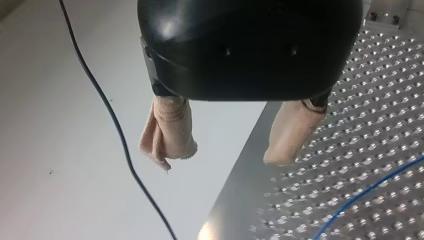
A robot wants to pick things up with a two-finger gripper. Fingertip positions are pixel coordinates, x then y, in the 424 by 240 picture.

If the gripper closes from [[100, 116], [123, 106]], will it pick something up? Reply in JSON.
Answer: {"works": true}

